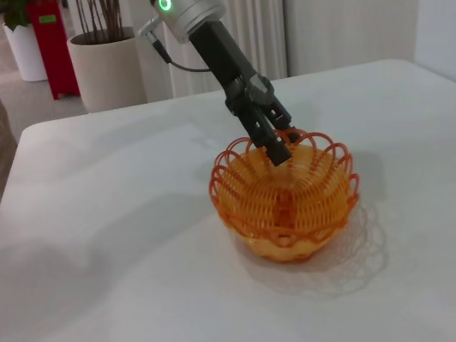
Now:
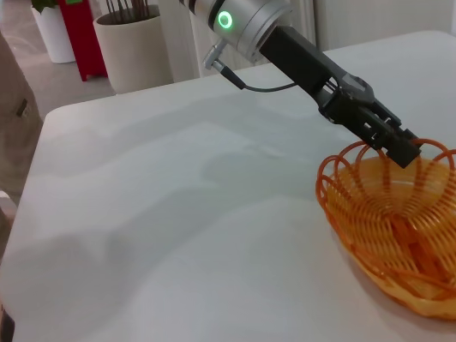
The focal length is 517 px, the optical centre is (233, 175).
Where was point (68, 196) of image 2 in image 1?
[44, 210]
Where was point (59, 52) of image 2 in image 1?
[31, 71]
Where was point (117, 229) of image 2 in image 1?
[94, 241]
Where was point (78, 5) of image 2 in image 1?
[51, 24]
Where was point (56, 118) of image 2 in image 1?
[31, 134]
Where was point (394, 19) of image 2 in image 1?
[361, 46]
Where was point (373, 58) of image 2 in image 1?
[340, 82]
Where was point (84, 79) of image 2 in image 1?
[56, 97]
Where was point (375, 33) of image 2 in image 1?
[343, 60]
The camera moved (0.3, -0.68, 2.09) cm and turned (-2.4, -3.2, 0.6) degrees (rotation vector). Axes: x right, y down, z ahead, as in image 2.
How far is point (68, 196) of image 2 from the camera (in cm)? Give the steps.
In image 1: (44, 210)
Lens distortion: small
Without the rotation = (44, 210) rotated by (2.4, 3.2, -0.6) degrees = (77, 190)
Disparity in x = 77 - 68 = 9 px, too small to triangulate
Estimated depth: about 51.1 cm
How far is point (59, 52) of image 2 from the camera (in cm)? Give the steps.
In image 1: (31, 71)
Lens distortion: small
Without the rotation = (31, 71) rotated by (2.4, 3.2, -0.6) degrees = (61, 53)
Disparity in x = 61 - 59 = 2 px, too small to triangulate
Estimated depth: about 312.3 cm
